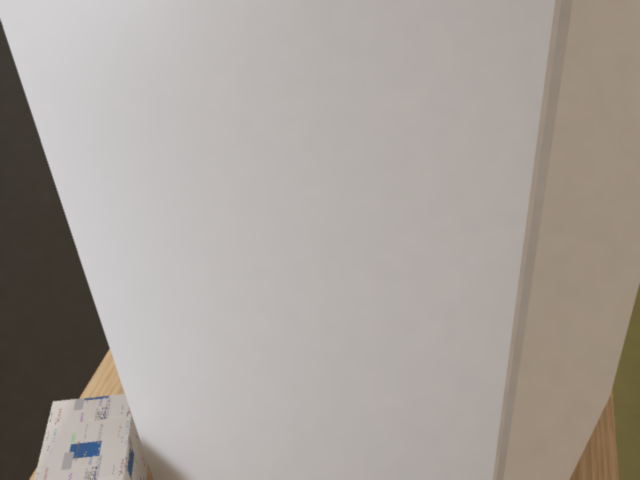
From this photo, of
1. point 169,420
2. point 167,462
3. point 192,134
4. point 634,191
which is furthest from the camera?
point 167,462

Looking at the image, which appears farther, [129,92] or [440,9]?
[129,92]

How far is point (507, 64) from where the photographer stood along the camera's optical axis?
25.3 cm

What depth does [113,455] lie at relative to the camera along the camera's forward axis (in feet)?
2.000

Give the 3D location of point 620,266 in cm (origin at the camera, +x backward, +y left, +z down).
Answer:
(-50.2, -19.7, 1.7)

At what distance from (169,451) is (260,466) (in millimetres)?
113

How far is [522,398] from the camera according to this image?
364mm

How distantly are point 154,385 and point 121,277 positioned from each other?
0.103 metres

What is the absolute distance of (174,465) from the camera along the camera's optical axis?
619 millimetres

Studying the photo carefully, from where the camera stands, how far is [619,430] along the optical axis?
1637 mm

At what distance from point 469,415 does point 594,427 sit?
1.213 ft

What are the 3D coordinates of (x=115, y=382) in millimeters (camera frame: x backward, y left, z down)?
(-762, 203, 142)

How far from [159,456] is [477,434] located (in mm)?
340

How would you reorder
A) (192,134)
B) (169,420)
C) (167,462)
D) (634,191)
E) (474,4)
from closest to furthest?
1. (474,4)
2. (192,134)
3. (634,191)
4. (169,420)
5. (167,462)

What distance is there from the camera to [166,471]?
2.088ft

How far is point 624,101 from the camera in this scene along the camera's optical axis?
1.139 ft

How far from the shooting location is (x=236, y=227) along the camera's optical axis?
15.35 inches

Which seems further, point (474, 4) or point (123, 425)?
point (123, 425)

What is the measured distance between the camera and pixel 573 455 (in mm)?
613

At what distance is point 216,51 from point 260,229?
0.304 feet

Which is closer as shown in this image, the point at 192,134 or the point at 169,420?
the point at 192,134

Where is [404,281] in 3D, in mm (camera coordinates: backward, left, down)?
(-340, -37, 18)

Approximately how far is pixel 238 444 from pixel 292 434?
6.8cm
